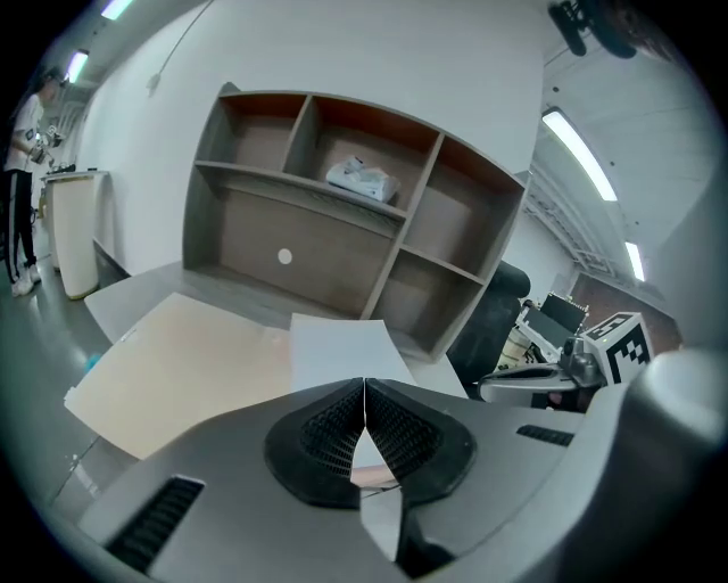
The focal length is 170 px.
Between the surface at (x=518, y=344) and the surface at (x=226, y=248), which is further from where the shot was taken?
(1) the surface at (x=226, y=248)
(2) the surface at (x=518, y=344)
(2)
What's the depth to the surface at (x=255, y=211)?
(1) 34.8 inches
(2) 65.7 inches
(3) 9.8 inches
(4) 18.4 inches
(4)
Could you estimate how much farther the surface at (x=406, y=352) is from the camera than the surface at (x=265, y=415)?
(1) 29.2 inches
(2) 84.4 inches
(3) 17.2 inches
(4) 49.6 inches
(3)
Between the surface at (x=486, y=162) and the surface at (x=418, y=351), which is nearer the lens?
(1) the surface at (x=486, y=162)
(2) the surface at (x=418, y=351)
(1)
